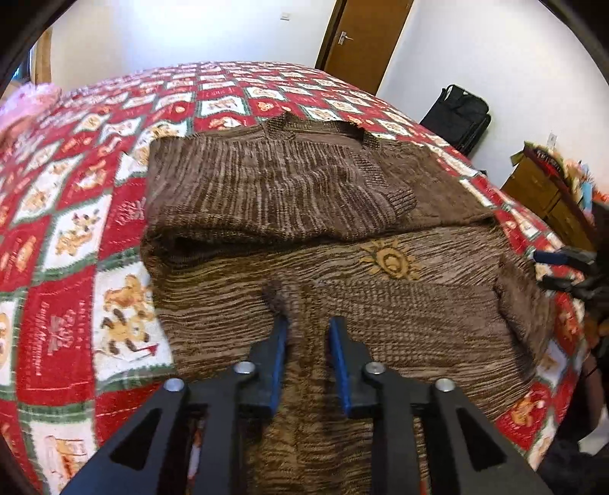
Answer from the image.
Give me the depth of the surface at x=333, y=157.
23.9 centimetres.

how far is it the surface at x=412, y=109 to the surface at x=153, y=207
Just about 273.8 centimetres.

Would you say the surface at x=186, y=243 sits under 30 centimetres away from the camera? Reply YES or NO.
YES

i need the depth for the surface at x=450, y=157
About 45.2 centimetres from the camera.

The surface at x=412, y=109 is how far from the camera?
195.5 centimetres, roughly.

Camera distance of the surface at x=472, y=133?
Close to 135.2 centimetres.

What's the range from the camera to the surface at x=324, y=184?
Approximately 20.0 centimetres.

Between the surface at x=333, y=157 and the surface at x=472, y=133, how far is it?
It's about 197.5 centimetres.

